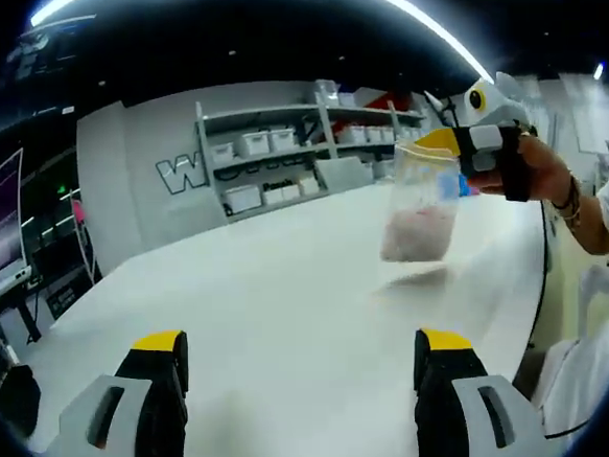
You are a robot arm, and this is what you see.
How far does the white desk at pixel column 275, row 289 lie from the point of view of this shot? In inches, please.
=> 11.4in
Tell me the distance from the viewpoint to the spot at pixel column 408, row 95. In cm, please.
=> 389.7cm
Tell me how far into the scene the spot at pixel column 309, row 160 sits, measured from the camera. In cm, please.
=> 294.2cm
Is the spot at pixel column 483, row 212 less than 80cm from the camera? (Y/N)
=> Y
